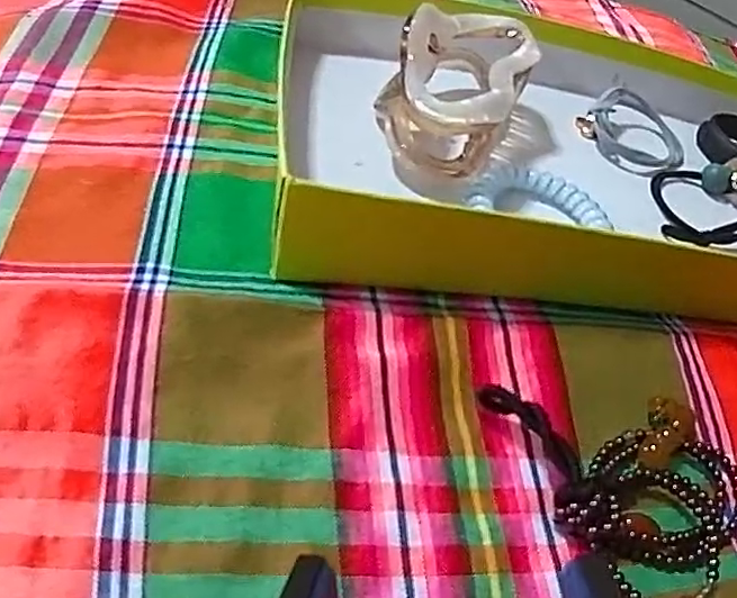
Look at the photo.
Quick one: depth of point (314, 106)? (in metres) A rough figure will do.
Close to 0.26 metres.
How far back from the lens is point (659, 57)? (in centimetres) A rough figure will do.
Approximately 31 centimetres.
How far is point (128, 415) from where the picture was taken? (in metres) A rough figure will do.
Roughly 0.15 metres.
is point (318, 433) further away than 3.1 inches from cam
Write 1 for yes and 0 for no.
1
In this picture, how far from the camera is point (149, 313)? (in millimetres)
Maybe 175 millimetres.
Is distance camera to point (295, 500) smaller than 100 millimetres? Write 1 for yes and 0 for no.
0
